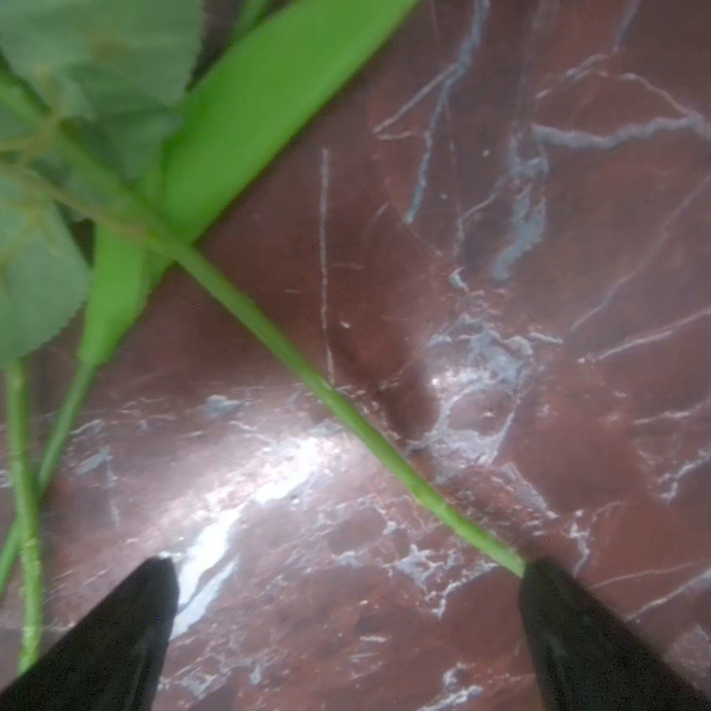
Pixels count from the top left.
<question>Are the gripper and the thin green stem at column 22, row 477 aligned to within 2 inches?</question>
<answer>no</answer>
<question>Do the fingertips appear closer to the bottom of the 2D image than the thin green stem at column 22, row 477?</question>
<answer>Yes.</answer>
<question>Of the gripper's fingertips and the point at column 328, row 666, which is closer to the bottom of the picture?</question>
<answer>The point at column 328, row 666 is closer to the bottom edge than the gripper's fingertips.</answer>
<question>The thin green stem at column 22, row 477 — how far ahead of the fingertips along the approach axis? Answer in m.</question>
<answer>0.027 meters from the fingertips.</answer>
